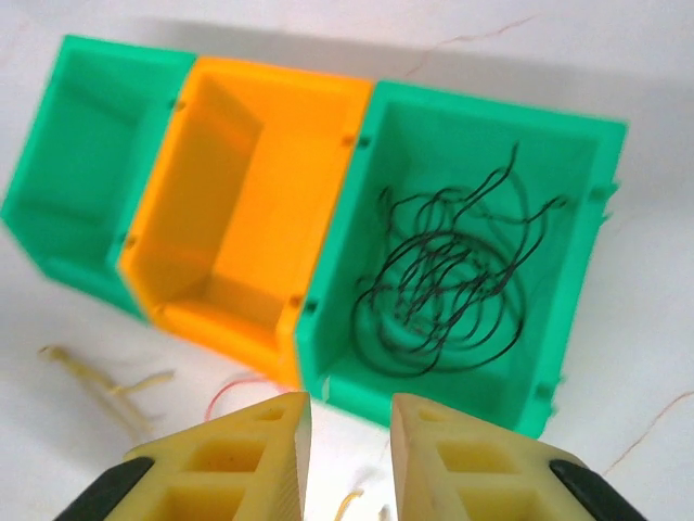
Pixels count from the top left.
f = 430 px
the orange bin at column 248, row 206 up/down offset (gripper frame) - down 0.036 m
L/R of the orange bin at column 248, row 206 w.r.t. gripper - left
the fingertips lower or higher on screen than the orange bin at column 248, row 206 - lower
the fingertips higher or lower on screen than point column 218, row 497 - higher
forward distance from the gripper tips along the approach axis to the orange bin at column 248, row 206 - 0.236 m
